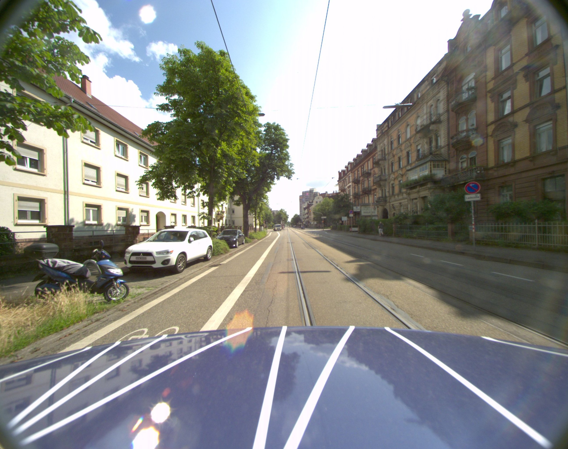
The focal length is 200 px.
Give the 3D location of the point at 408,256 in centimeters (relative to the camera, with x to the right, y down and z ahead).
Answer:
(628, 151, 1019)

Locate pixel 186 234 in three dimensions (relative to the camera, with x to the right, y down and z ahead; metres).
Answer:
(-4.08, 0.34, 8.25)

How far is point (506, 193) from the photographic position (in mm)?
16423

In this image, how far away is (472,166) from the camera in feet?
68.3

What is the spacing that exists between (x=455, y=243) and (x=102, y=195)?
26.5 metres

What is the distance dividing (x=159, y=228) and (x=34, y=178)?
1261 cm

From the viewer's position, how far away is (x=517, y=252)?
9583 millimetres

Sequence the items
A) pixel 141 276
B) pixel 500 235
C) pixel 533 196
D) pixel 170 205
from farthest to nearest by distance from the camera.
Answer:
pixel 170 205, pixel 533 196, pixel 500 235, pixel 141 276

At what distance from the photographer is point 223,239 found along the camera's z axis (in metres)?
14.9

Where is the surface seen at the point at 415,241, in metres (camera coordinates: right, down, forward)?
(10.89, 1.23, 16.70)

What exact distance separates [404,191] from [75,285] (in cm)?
3404

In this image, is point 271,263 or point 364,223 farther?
point 364,223

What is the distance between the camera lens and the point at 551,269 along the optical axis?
660 cm

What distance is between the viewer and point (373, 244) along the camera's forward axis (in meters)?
16.4

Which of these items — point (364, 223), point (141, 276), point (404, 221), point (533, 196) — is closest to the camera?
point (141, 276)

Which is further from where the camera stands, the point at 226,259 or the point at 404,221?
the point at 404,221

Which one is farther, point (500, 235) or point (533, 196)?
point (533, 196)

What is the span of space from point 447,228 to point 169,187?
1886 centimetres

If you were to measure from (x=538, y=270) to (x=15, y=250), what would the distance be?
17885mm

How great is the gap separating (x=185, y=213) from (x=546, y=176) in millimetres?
35413

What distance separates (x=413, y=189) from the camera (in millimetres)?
24414

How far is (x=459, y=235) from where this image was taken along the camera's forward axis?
583 inches

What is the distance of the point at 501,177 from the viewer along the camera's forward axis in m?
15.9
